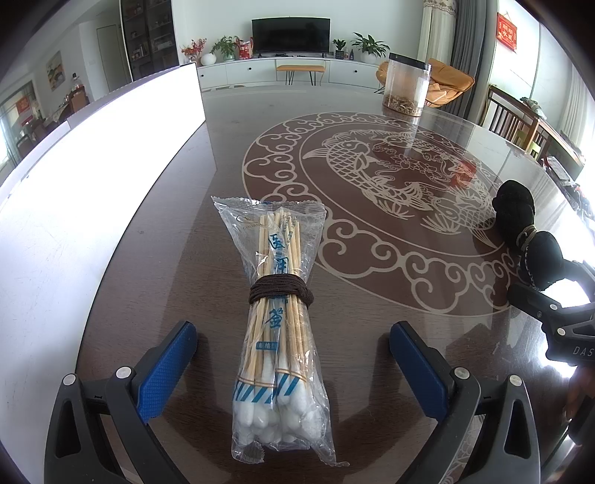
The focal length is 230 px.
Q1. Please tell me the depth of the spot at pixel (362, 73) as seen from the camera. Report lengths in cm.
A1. 187.7

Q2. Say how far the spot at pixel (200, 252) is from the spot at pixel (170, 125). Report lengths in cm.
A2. 17.5

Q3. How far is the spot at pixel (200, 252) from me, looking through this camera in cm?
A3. 14.5

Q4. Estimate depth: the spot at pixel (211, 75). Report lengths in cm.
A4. 200.5

